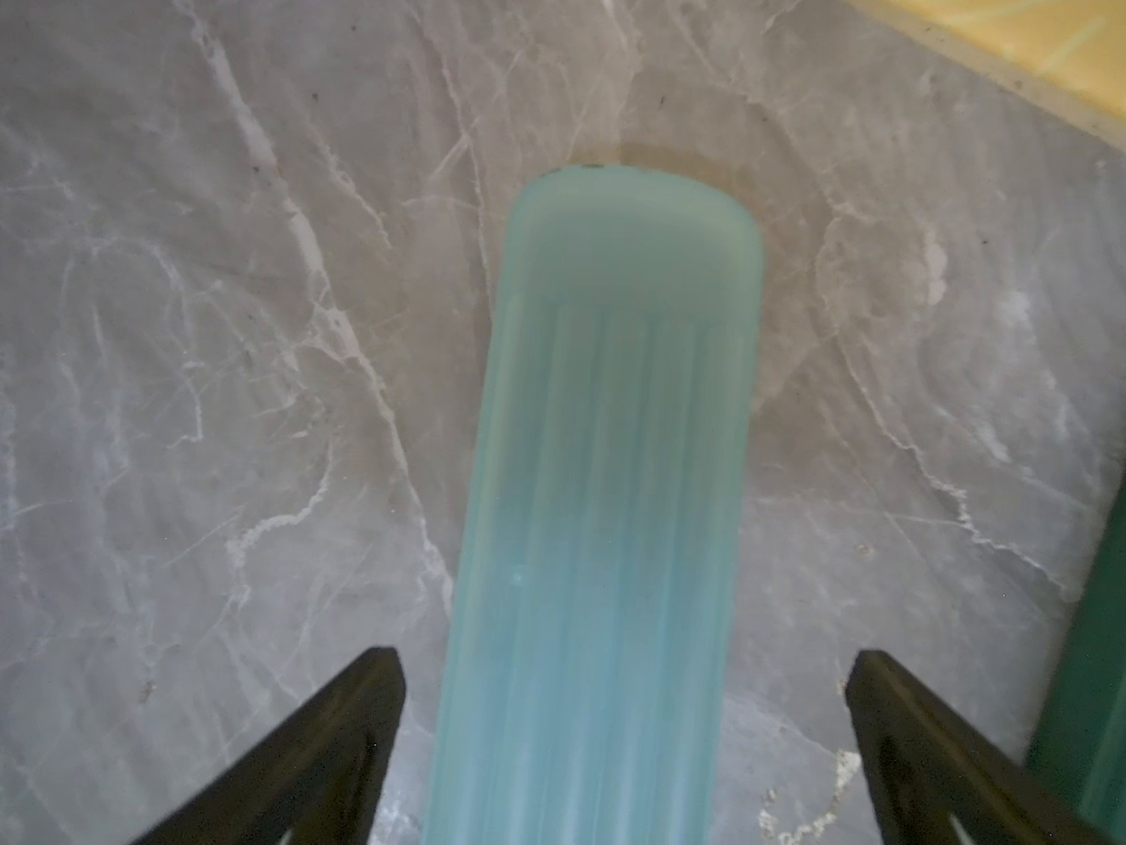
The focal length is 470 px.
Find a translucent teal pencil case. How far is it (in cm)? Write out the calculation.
Pixel: (612, 473)
Edges: (469, 498), (738, 532)
Span in pixels = √((738 - 469)² + (532 - 498)²) = 271 px
Actual span ≈ 8.3 cm
Depth = focal length × actual span / span in pixels = 470 × 8.3 / 271 = 14.4 cm
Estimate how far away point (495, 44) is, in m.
0.155
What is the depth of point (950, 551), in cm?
15.2
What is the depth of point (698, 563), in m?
0.147
